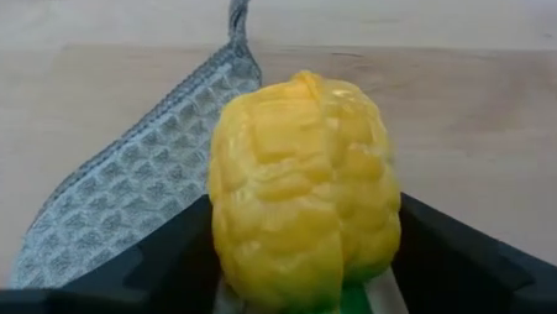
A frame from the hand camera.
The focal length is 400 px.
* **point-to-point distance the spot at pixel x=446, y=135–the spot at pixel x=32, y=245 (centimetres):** 13.3
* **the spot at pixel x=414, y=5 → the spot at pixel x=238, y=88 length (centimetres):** 9.0
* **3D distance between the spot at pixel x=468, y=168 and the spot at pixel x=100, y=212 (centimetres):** 11.4
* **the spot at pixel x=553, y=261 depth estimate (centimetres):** 11.5
